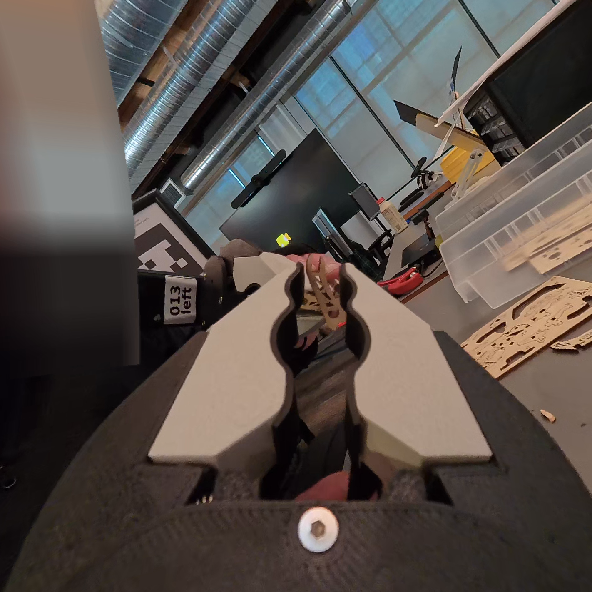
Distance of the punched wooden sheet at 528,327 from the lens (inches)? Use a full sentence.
In this image, the depth of the punched wooden sheet at 528,327 is roughly 11.5 in.
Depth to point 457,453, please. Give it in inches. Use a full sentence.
The z-distance from the camera to point 457,453 is 2.4 in.
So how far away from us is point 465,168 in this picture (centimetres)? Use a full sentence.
Point 465,168 appears at a camera distance of 109.6 cm.
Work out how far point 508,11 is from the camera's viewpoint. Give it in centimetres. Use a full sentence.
Point 508,11 lies at roughly 382.8 cm from the camera.
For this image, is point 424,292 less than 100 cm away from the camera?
yes
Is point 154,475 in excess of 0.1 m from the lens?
no
